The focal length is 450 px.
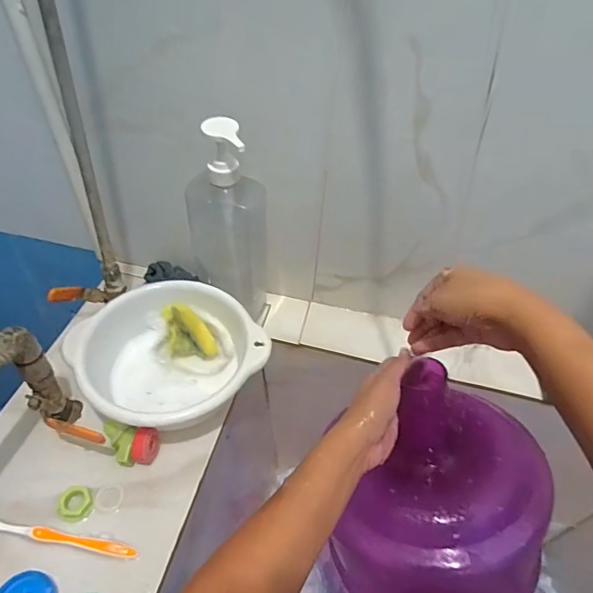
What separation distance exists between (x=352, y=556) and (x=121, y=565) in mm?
249

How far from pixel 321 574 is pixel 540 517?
460 millimetres

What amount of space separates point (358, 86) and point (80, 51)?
0.314 metres

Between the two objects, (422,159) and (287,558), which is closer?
(287,558)

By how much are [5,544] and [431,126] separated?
60.5 cm

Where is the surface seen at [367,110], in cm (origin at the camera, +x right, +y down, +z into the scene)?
(7.4, -19.4, 48.4)

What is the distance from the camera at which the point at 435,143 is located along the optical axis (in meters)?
0.488

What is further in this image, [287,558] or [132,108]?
[132,108]

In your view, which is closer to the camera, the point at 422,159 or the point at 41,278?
the point at 422,159

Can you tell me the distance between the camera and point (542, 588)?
0.756 metres

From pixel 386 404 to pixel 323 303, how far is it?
0.288 metres

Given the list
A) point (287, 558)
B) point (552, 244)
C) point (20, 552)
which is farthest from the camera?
point (552, 244)

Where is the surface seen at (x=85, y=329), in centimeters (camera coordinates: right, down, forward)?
(-25.4, 4.0, 54.0)

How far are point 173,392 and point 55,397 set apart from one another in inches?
5.15

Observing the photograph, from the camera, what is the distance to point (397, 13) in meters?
0.428

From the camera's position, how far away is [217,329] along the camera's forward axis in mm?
594

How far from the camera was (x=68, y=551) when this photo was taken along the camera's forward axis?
0.437 m

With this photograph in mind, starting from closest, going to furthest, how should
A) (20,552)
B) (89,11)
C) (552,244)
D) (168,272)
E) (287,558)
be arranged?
1. (287,558)
2. (20,552)
3. (89,11)
4. (552,244)
5. (168,272)

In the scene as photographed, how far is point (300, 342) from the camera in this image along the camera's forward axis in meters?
0.641

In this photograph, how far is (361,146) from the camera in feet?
1.670

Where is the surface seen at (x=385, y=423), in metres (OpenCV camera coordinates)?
(0.082, 0.117, 0.416)

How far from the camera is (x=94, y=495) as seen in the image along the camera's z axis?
1.565 ft

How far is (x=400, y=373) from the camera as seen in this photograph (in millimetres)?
438
